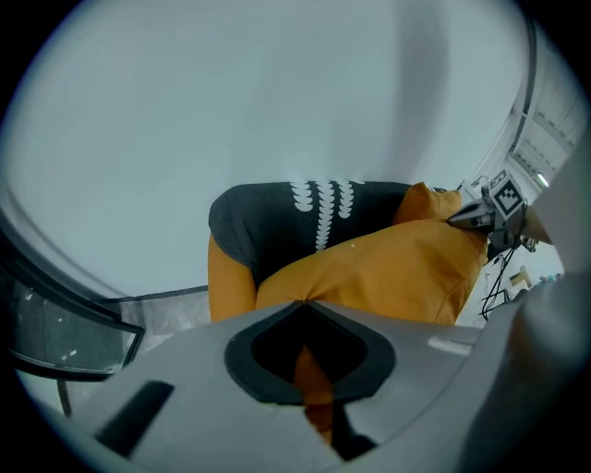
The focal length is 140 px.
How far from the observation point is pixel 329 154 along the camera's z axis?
0.30 metres

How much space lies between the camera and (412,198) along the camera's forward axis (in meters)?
0.36

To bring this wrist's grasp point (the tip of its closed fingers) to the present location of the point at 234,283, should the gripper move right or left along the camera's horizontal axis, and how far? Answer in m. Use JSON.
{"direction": "left", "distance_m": 0.146}

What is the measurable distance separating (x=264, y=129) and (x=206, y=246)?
0.36m

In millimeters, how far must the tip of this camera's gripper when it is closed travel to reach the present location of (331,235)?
319

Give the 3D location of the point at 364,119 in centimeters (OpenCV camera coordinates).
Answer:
(15.1, -26.7, 25.0)

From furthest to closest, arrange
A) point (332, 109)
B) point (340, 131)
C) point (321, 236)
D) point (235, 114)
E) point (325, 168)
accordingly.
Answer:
point (321, 236) > point (325, 168) > point (340, 131) > point (332, 109) > point (235, 114)

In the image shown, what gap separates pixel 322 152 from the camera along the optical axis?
295 mm

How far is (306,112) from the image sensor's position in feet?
0.70

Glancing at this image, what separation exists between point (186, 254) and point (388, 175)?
744mm

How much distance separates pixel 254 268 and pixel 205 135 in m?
0.30

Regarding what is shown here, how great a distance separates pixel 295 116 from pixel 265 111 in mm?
58

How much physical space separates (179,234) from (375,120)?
1.925ft

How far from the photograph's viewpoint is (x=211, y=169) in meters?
0.24

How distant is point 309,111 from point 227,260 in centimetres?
35.9

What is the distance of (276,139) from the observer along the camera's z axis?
0.24 m

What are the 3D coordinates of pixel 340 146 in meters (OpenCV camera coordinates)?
(0.099, -0.212, 0.294)

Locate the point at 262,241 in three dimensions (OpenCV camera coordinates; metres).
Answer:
(-0.086, 0.016, 0.323)

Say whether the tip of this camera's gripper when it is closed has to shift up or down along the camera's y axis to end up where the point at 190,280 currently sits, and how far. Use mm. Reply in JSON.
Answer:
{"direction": "down", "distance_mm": 138}

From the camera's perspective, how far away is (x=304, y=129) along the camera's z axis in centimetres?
24.0

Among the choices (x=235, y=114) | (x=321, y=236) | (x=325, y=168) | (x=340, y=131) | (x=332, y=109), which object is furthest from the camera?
(x=321, y=236)

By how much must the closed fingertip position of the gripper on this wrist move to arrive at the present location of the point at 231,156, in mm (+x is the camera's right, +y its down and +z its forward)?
(-139, -205, 123)

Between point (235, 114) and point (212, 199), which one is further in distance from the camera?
point (212, 199)

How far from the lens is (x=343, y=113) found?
0.753ft

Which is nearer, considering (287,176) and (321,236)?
(287,176)

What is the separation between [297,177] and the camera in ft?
1.08

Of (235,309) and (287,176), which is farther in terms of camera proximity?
(287,176)
